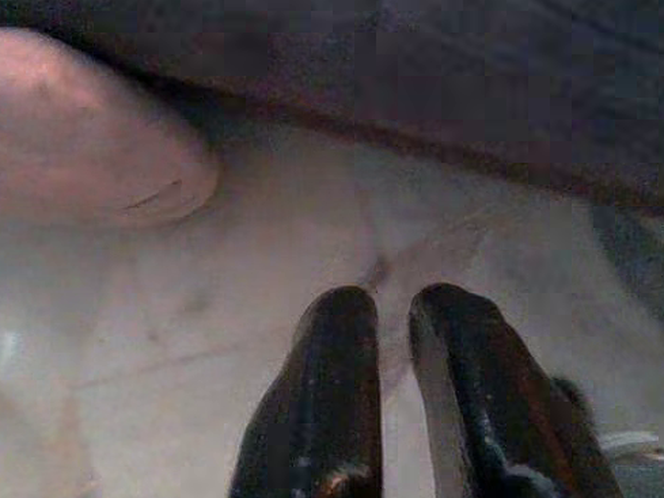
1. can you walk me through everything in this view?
two shiny black gripper fingers reach in from the bottom over a pale surface with faint lines and smudges. a rounded pinkish thing comes in from the left, and something dark with a reddish-brown edge runs across the top. there's also a dark patch at the right edge and a thin whitish thing near the bottom right.
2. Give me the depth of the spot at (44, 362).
About 71.8 cm.
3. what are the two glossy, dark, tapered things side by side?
the gripper's fingers
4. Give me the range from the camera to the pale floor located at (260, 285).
About 67.3 cm.
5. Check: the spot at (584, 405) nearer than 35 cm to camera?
No.
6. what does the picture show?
a close, slightly blurry view of a gripper over a pale, marked surface, with a smooth pinkish shape on the left and a dark expanse along the top.
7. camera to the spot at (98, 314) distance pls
About 71.3 cm.
